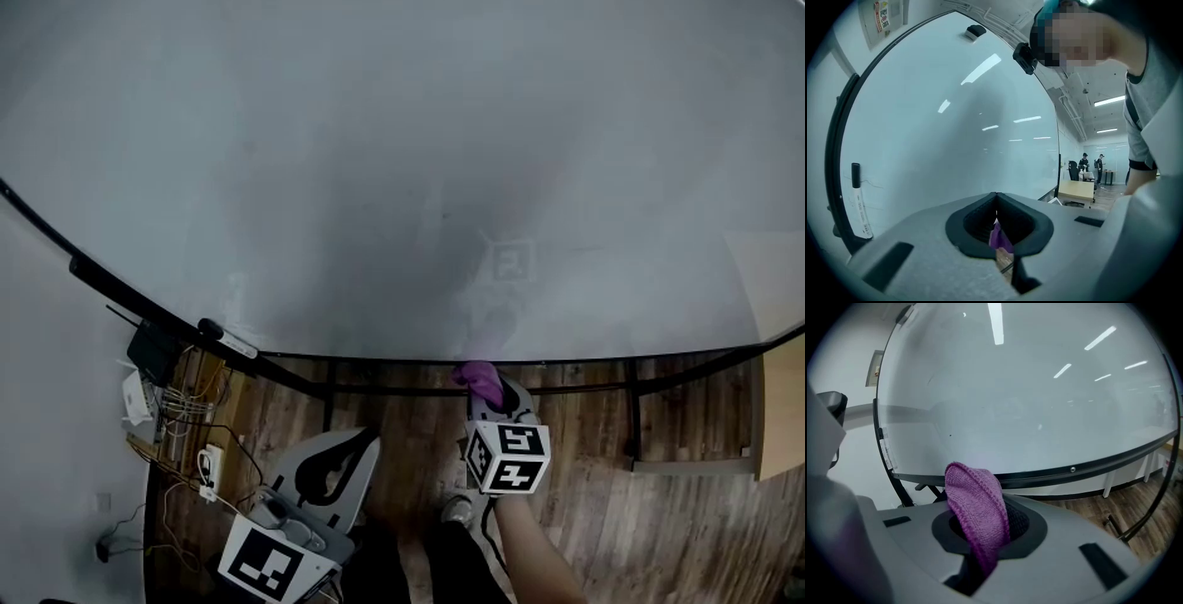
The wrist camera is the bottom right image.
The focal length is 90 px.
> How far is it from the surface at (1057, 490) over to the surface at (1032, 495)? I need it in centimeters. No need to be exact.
Around 28 centimeters.
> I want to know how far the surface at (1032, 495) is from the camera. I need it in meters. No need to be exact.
Somewhere near 0.88 meters.
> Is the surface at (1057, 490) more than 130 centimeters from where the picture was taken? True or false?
false
